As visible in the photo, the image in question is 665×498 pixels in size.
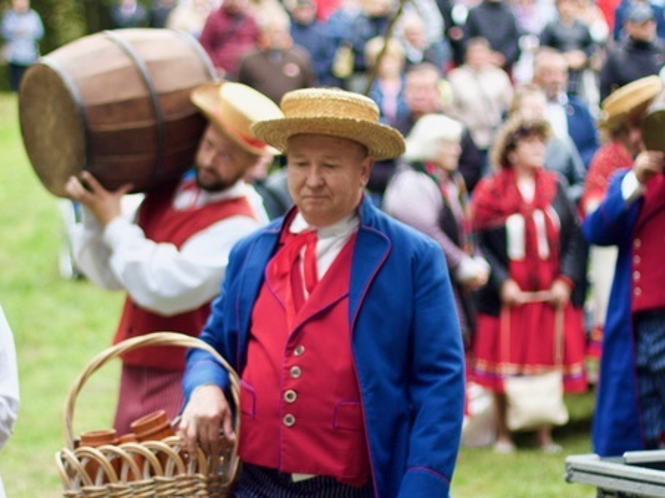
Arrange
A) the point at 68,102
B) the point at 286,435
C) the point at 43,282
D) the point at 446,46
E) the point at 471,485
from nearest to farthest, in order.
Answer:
the point at 286,435 < the point at 68,102 < the point at 471,485 < the point at 43,282 < the point at 446,46

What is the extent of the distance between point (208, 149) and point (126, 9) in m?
31.5

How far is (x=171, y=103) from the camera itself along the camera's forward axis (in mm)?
9671

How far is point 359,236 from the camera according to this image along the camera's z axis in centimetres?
758

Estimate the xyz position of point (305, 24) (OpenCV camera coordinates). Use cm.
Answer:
(-29, -246, 2962)

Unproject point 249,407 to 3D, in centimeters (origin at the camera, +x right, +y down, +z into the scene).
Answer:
(-23, 44, 752)

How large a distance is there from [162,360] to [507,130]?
8.30m

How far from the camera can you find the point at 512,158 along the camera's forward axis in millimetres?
17837

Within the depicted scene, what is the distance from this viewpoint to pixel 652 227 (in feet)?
36.8

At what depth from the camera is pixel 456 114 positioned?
2478 cm

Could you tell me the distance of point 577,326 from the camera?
60.9 ft

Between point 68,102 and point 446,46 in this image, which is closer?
point 68,102

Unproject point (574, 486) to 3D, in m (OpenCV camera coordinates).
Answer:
(1.43, 1.41, 16.00)

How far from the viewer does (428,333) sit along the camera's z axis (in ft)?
24.2

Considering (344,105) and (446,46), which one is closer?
(344,105)

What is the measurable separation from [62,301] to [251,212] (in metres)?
16.2

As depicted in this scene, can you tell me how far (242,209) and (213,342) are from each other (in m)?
1.95

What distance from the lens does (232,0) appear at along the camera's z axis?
95.2ft

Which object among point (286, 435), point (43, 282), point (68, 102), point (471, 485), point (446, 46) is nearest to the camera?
point (286, 435)

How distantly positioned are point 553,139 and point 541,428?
11.7 feet

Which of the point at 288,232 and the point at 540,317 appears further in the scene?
the point at 540,317

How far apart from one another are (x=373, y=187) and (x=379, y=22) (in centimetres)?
840

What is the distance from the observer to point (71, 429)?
802 cm
